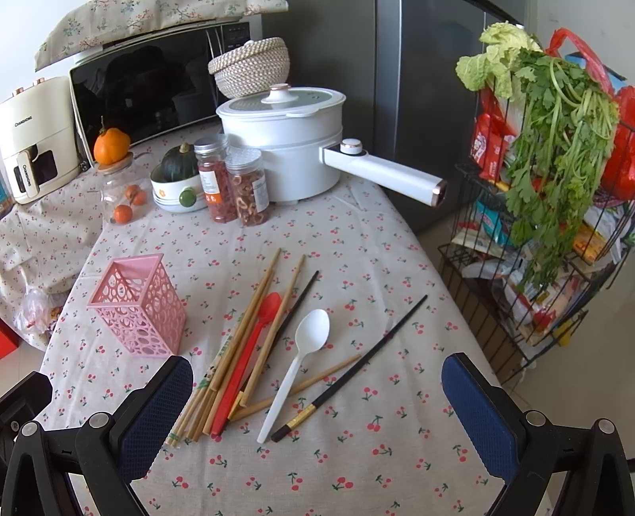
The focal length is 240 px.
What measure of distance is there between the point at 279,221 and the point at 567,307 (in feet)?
1.664

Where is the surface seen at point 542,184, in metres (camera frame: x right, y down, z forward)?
(0.234, -0.087, 0.235)

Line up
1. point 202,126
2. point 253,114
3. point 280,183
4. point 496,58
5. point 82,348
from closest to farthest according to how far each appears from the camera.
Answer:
point 496,58 < point 82,348 < point 253,114 < point 280,183 < point 202,126

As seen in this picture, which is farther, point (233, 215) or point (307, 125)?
point (233, 215)

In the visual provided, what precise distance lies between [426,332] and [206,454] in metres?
0.272

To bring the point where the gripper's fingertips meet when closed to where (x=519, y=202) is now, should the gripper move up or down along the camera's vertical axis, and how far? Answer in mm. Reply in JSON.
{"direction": "up", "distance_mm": 105}

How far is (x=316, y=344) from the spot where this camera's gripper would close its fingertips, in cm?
19.0

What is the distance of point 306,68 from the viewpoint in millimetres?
723

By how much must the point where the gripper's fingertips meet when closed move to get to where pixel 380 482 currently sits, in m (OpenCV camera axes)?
(0.052, 0.149, 0.072)

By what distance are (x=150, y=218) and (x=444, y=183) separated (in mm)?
542

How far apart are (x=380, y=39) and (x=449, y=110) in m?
0.313

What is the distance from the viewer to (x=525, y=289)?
37.6 cm

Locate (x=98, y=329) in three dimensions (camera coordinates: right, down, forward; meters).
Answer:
(-0.320, 0.091, 0.332)

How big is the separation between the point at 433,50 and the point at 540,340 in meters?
0.666

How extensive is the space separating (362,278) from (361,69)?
0.525 meters

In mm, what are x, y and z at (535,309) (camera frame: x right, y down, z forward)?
(337, 66, 365)

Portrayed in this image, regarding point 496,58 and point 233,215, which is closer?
point 496,58

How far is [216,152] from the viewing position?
0.421m

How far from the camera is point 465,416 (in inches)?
3.31

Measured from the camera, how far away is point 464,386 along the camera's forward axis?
0.088 metres

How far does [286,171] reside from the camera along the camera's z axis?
1.562ft

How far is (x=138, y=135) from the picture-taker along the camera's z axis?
0.553m

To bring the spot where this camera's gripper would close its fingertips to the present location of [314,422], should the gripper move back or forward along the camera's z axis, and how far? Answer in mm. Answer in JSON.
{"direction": "forward", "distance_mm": 125}

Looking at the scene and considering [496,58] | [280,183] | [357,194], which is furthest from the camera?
[357,194]

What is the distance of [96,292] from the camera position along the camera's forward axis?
0.250m

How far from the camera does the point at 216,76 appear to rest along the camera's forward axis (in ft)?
1.640

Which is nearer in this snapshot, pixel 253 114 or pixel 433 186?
pixel 433 186
